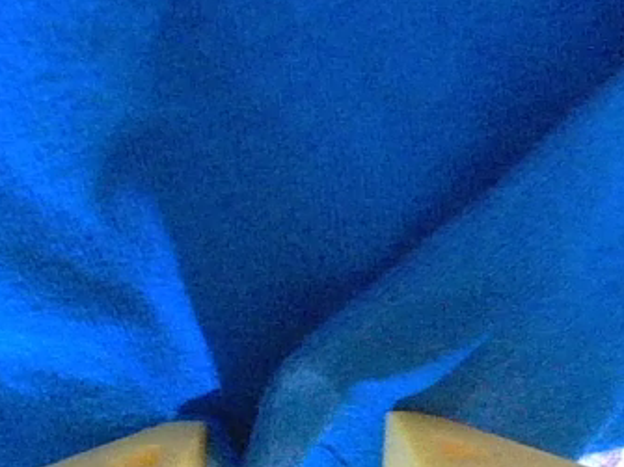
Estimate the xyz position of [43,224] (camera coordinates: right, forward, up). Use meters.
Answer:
(-0.030, 0.082, 0.001)

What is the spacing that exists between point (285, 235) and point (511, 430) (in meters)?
0.044

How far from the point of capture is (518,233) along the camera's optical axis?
92 millimetres

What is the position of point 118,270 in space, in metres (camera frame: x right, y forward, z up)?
(-0.023, 0.086, -0.004)

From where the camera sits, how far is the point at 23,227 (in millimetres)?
81

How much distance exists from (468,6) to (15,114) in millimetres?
51

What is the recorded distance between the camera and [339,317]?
94 millimetres

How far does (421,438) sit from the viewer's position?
8.5 cm

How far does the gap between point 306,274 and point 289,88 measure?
2.4 cm

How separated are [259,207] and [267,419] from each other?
0.029m

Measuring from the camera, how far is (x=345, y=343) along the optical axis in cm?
9.5

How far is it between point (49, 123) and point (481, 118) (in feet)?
0.164

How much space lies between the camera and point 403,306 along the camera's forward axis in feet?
0.311

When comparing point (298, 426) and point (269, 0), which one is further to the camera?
point (298, 426)

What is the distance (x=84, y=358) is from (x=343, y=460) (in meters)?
0.039

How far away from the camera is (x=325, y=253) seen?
91 mm

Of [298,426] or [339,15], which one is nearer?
[339,15]

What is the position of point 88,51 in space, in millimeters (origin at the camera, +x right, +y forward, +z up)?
(-23, 74, 19)

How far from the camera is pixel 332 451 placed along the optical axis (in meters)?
0.104

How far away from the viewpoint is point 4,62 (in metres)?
0.073
